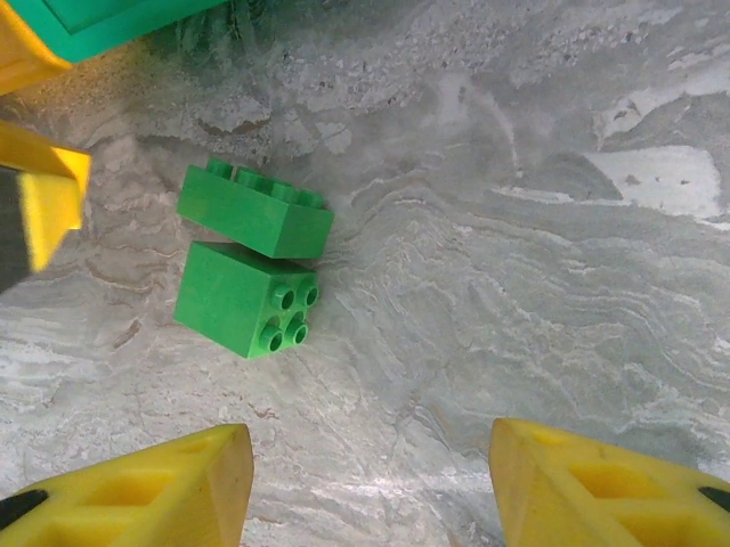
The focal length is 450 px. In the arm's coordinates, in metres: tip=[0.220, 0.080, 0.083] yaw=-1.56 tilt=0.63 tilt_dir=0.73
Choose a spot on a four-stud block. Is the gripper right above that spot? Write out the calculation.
Four-stud block: at (245, 299)
Going straight down, the gripper lands at: (456, 375)
Offset right in the image ≈ -0.065 m
Offset up in the image ≈ 0.029 m
Image right, in the arm's axes = (cos(yaw), sin(yaw)) = (cos(-1.56), sin(-1.56)) = (0.011, -1.000)
Image up, in the arm's axes = (-sin(yaw), cos(yaw)) = (1.000, 0.011)
Move = offset right × image right + offset up × image up = -0.065 × (0.011, -1.000) + 0.029 × (1.000, 0.011) = (0.028, 0.065) m
Target = tip + move = (0.220, 0.080) + (0.028, 0.065) = (0.248, 0.145) m
Distance to move = √(0.028² + 0.065²) = 0.071 m
Lined up (within 0.02 m)? 0.071 ≥ 0.02, so no
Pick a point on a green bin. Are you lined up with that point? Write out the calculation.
Green bin: at (92, 17)
Going straight down, the gripper lands at: (456, 375)
Offset right in the image ≈ -0.126 m
Offset up in the image ≈ 0.138 m
Image right, in the arm's axes = (cos(yaw), sin(yaw)) = (cos(-1.56), sin(-1.56)) = (0.011, -1.000)
Image up, in the arm's axes = (-sin(yaw), cos(yaw)) = (1.000, 0.011)
Move = offset right × image right + offset up × image up = -0.126 × (0.011, -1.000) + 0.138 × (1.000, 0.011) = (0.137, 0.128) m
Target = tip + move = (0.220, 0.080) + (0.137, 0.128) = (0.357, 0.208) m
Distance to move = √(0.137² + 0.128²) = 0.187 m
Lined up (within 0.02 m)? 0.187 ≥ 0.02, so no
